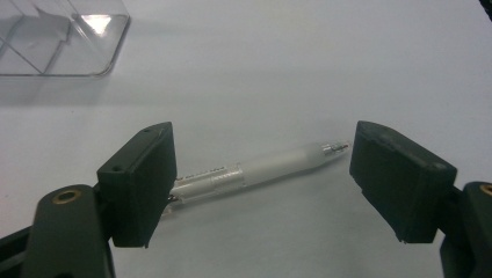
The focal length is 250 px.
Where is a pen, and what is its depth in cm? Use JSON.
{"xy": [226, 178], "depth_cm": 11.9}
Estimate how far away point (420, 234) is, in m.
0.07
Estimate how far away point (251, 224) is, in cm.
11.5
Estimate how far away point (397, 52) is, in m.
0.16
